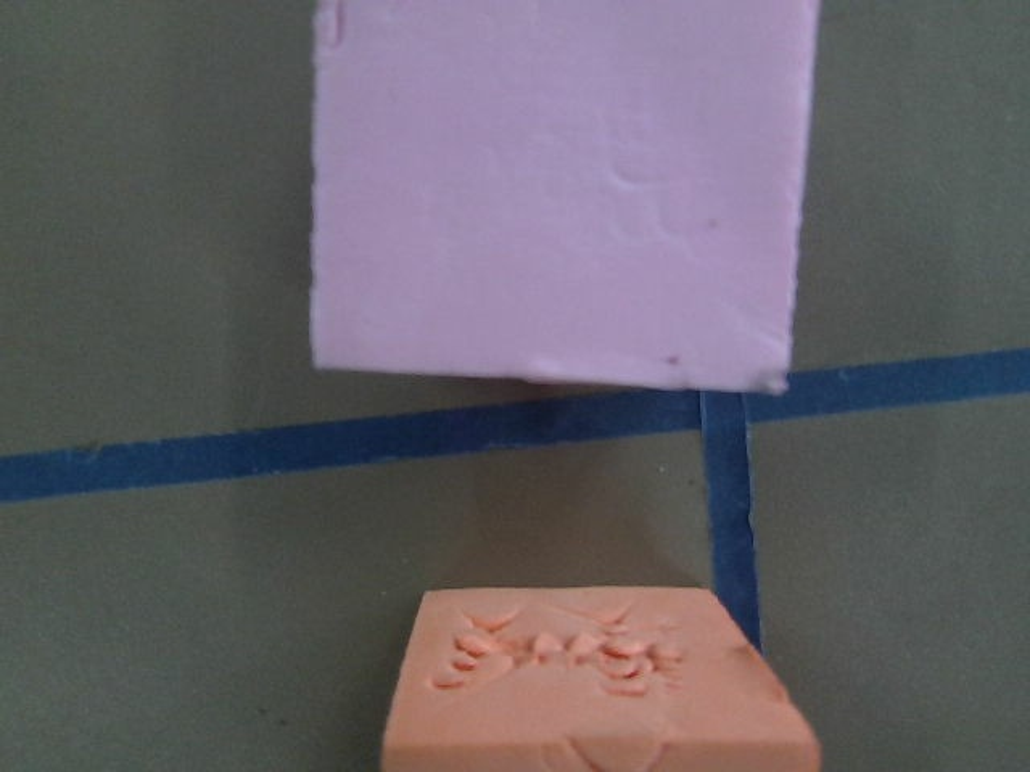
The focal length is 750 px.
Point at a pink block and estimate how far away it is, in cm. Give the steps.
Pixel: (557, 185)
Opposite edges: (315, 188), (802, 195)
Apparent span = sqrt((802 - 315)^2 + (195 - 188)^2) = 487 px
Real span: about 6.2 cm
Depth = focal length * real span / apparent span = 750 * 6.2 / 487 = 9.5 cm
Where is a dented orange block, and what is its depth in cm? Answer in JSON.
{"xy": [596, 692], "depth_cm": 11.7}
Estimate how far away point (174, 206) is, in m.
0.150
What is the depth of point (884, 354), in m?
0.158
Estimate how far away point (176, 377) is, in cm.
15.4
